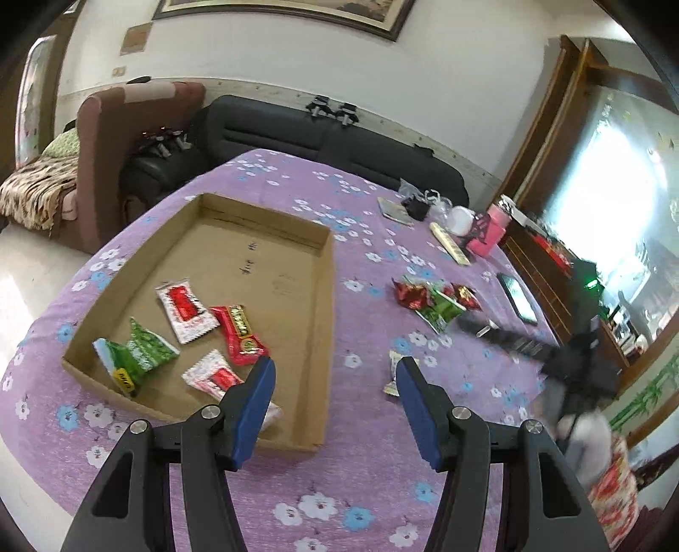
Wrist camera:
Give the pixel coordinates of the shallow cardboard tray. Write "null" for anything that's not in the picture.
[325, 297]

